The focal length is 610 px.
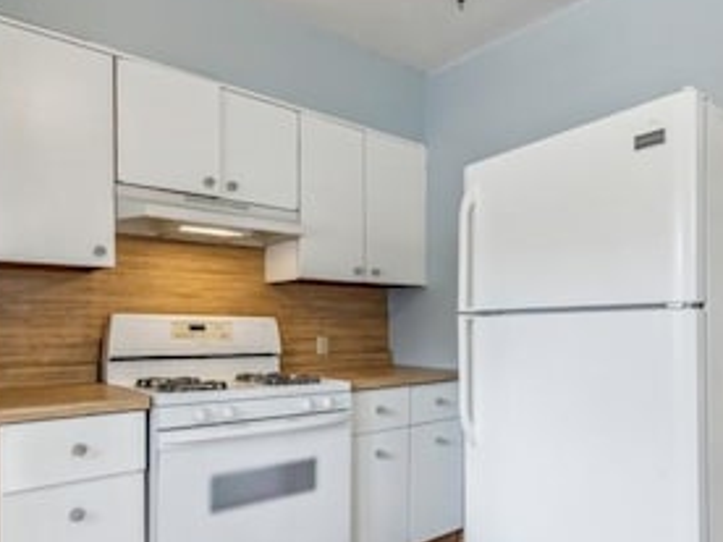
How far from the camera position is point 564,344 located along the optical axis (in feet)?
5.46

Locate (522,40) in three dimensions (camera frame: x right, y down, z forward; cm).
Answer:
(80, -108, 309)

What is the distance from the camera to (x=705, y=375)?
1.37 m

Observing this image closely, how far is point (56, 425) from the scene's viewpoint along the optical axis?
181 cm

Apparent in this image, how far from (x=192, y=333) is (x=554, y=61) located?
2.05 m

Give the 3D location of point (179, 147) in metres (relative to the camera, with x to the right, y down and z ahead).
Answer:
(-0.69, -0.44, 2.50)

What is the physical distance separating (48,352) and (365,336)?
1.62 meters

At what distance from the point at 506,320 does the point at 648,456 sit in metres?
0.60

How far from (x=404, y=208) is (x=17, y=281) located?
71.8 inches

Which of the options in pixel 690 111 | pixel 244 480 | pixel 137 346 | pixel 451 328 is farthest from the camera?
pixel 451 328

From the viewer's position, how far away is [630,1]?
2.62 metres

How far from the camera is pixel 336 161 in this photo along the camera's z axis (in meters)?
3.03

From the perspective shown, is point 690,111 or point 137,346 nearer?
point 690,111

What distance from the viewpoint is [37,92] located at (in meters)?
2.20

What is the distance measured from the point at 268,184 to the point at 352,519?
1481 millimetres

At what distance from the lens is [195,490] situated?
2.00m

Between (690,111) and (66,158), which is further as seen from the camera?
(66,158)

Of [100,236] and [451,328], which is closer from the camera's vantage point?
[100,236]

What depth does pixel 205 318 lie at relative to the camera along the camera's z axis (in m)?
2.74

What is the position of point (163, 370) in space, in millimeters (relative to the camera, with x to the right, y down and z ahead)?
(-805, 437, 2554)

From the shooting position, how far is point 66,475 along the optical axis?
1.81m

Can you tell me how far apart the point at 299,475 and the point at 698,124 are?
5.69ft

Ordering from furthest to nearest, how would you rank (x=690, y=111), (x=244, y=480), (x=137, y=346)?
(x=137, y=346)
(x=244, y=480)
(x=690, y=111)
